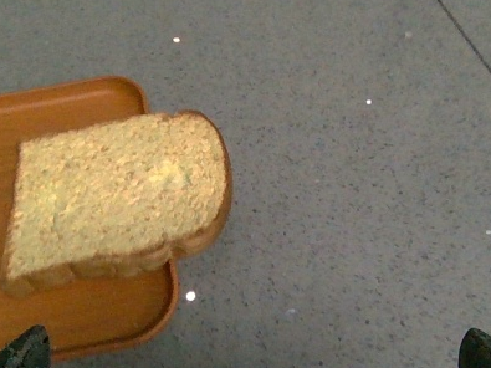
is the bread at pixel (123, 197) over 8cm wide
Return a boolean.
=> True
